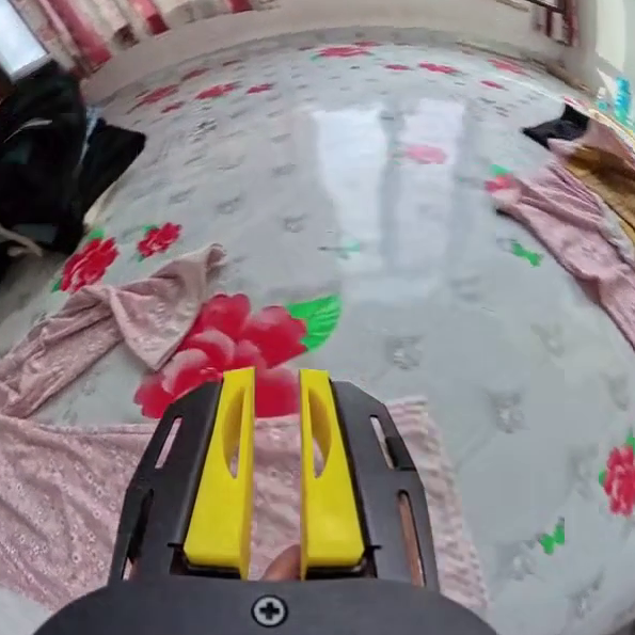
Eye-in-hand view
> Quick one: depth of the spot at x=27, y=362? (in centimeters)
36.1 cm
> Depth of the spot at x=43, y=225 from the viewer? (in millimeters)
439 mm
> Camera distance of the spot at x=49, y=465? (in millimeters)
244 mm
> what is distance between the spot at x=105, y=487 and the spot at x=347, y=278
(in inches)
15.0 in
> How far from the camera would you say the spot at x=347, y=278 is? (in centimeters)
37.1 cm
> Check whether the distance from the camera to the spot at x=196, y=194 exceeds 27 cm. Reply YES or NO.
YES
